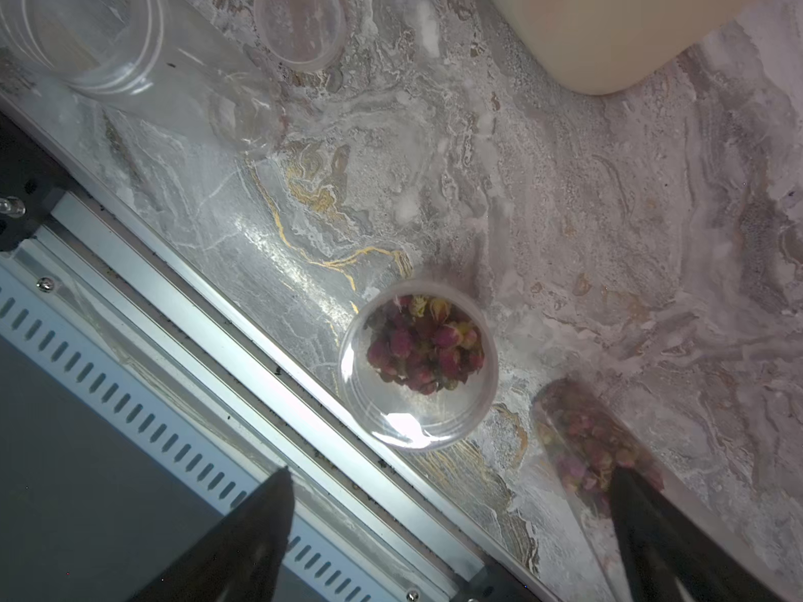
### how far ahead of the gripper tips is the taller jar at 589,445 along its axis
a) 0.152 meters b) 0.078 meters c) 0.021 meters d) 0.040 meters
b

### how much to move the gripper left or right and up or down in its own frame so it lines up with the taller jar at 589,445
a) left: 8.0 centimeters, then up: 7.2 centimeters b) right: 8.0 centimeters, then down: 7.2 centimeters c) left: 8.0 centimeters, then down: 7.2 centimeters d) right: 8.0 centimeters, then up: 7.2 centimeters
b

